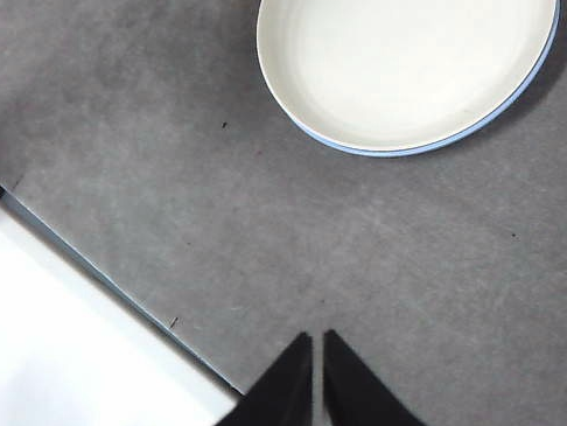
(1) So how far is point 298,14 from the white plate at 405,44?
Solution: Just about 0.089 m.
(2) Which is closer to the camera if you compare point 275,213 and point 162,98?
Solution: Going with point 275,213.
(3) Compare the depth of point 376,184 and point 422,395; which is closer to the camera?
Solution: Looks like point 422,395.
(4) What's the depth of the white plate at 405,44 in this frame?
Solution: 0.375 m from the camera.
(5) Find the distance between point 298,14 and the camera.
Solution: The depth is 0.409 m.
